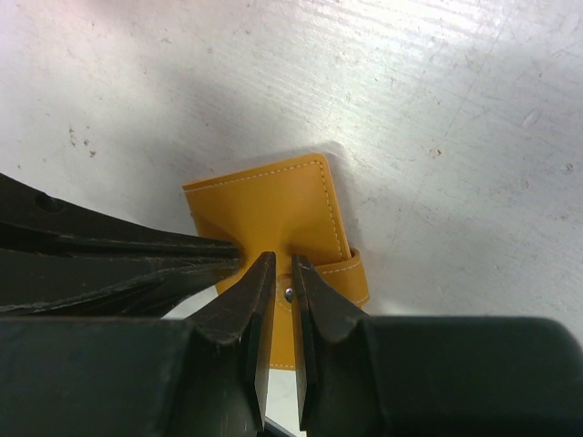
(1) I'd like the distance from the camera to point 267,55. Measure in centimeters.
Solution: 14.9 cm
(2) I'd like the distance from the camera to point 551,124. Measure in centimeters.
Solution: 11.9 cm
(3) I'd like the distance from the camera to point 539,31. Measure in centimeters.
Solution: 11.2 cm
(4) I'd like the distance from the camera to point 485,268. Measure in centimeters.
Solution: 14.4 cm
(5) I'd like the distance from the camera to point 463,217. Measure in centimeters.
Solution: 14.1 cm
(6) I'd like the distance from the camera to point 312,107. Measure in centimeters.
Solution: 14.9 cm
